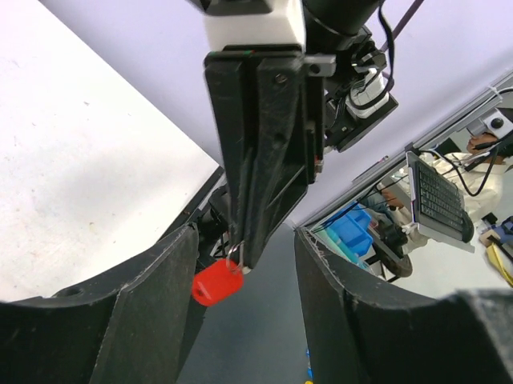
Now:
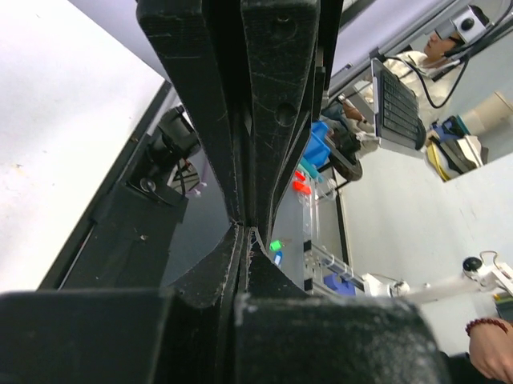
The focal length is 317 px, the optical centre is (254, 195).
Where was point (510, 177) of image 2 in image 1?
out of view
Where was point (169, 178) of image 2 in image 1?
[212, 248]
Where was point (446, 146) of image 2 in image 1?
[510, 248]
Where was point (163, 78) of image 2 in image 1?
[217, 164]
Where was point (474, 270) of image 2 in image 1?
out of view
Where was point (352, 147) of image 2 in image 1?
[398, 240]
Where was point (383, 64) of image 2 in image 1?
[419, 157]
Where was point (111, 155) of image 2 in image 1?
[165, 223]
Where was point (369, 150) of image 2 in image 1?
[418, 245]
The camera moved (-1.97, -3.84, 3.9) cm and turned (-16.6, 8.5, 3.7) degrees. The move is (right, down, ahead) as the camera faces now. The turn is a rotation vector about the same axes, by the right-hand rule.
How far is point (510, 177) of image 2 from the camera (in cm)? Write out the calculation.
In image 1: out of view, so can't triangulate
Depth ≈ 205.5 cm
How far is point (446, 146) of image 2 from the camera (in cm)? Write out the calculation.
In image 1: (510, 248)
Lens distortion: small
With the camera's turn undone = (510, 248) rotated by (16.6, -8.5, -3.7) degrees = (440, 141)
Shift in x = 440 - 446 = -6 px, too small to triangulate
Depth ≈ 253.0 cm
